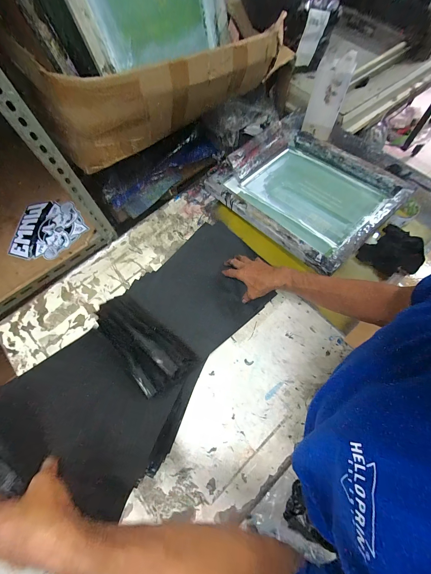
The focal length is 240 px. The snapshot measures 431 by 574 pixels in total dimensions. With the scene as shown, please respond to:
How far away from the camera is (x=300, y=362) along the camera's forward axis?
56.1 cm

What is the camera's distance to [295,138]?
763 mm

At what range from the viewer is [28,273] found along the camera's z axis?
654 mm

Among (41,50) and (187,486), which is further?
(41,50)

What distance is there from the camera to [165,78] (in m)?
0.572

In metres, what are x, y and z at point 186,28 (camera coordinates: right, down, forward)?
(-0.080, -0.719, 0.671)

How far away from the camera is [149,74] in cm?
55.4

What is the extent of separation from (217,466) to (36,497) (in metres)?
0.332

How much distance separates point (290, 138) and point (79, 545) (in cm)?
97.5

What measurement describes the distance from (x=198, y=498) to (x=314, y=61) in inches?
56.77

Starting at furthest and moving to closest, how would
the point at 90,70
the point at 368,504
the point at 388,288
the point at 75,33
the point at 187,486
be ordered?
1. the point at 90,70
2. the point at 75,33
3. the point at 187,486
4. the point at 388,288
5. the point at 368,504

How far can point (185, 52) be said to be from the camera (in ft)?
2.490

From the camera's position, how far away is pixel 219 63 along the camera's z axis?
2.056 feet

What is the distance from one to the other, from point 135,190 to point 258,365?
80.5cm

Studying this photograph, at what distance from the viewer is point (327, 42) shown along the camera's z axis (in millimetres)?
919

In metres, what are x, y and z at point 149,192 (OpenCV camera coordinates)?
(-0.265, -0.383, 0.986)

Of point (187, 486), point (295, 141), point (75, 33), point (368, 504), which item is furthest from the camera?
point (295, 141)

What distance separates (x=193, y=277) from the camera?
0.651 metres

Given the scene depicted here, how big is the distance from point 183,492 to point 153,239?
611 millimetres

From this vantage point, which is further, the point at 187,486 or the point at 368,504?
the point at 187,486

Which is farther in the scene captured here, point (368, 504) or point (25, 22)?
point (25, 22)

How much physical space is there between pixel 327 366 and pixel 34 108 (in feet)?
3.204

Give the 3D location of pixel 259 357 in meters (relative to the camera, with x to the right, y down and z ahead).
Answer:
(0.105, 0.168, 0.575)
